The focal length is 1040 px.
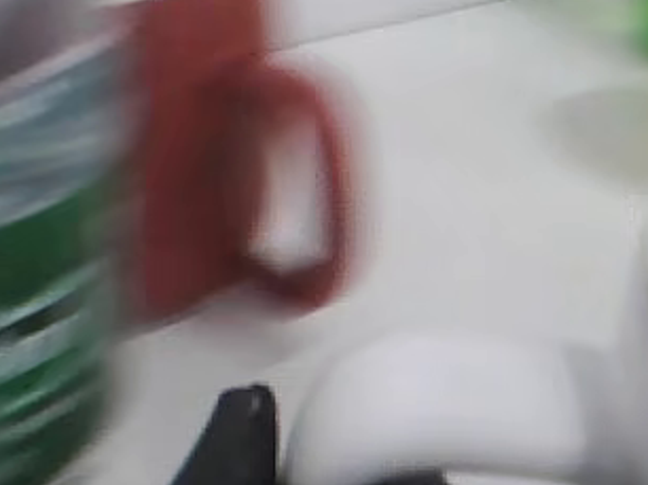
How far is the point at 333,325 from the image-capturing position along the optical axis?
0.255 m

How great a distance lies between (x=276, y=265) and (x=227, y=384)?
0.029 m

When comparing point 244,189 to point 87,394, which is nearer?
point 87,394

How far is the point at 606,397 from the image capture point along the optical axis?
90mm

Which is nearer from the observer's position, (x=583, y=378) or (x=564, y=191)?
(x=583, y=378)

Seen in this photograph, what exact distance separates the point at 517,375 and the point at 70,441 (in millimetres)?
105

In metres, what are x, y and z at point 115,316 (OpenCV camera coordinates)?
(-0.036, 0.013, 0.182)

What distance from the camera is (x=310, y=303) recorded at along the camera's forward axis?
0.236 meters

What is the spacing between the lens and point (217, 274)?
0.252m

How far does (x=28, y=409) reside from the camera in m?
0.166

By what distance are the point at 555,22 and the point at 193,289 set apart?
0.234 m

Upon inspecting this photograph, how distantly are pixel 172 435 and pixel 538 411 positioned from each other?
14.4 cm

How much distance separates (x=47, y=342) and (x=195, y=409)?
0.071 m

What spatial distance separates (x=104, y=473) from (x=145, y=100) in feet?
0.253

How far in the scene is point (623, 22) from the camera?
0.424 metres

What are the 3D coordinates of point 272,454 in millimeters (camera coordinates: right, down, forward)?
(-5, 20, 101)

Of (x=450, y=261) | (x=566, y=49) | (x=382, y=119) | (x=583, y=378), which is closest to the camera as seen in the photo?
(x=583, y=378)

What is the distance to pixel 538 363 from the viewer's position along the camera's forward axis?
0.093 meters

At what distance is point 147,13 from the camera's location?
0.211 metres

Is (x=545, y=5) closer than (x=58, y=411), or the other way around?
(x=58, y=411)

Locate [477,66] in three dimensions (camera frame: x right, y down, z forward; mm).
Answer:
(57, -65, 384)

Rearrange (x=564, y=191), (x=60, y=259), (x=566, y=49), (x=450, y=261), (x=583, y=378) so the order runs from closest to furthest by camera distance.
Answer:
(x=583, y=378), (x=60, y=259), (x=450, y=261), (x=564, y=191), (x=566, y=49)

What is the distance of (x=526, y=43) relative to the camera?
40.2 cm
